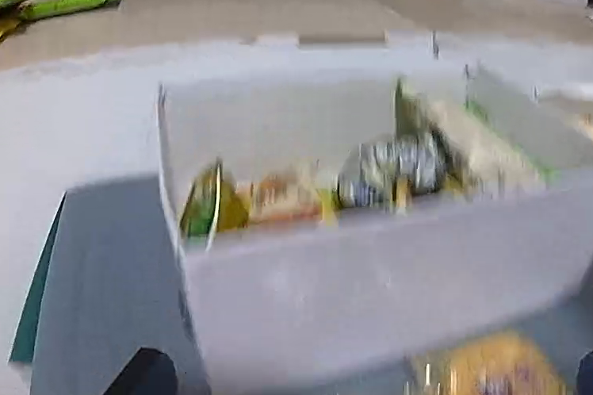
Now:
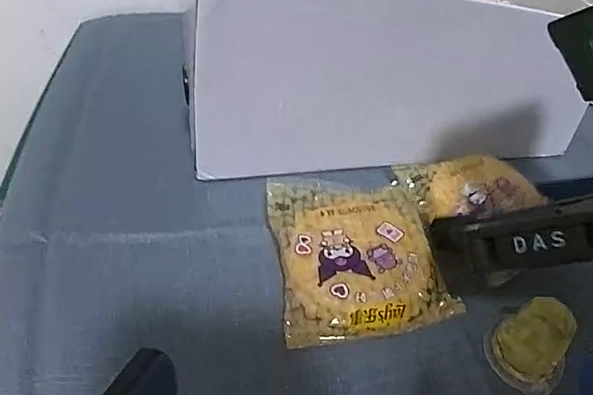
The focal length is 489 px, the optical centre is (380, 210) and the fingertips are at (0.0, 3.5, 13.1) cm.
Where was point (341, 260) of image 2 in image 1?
out of view
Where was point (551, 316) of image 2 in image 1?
out of view
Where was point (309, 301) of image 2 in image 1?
out of view
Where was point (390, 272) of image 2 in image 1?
out of view
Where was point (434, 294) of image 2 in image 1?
out of view
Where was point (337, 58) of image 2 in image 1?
[337, 292]
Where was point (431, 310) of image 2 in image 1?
out of view
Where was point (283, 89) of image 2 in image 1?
[287, 327]
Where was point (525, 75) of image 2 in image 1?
[533, 249]
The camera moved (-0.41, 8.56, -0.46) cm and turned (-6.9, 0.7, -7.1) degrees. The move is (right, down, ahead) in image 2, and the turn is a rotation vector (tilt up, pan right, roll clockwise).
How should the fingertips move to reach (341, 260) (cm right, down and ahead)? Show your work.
In image 1: out of view, so can't triangulate
Depth ~ 22.6 cm
Right of the camera = (x - centre x) * depth / focal length = (341 - 380) * 22.6 / 489 = -1.8 cm
Down from the camera = (y - centre y) * depth / focal length = (260 - 210) * 22.6 / 489 = 2.3 cm
Offset = (right, down, depth) - fingertips = (-1.8, 2.3, 22.6) - (0.0, 3.5, 13.1) = (-1.8, -1.2, 9.5) cm
Between the fingers? no
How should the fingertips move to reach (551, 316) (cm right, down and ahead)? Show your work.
In image 1: out of view, so can't triangulate
Depth ~ 22.4 cm
Right of the camera ~ 8.3 cm
Down from the camera ~ 5.2 cm
Offset = (right, down, depth) - fingertips = (8.3, 5.2, 22.4) - (0.0, 3.5, 13.1) = (8.3, 1.7, 9.3) cm
Between the fingers? no
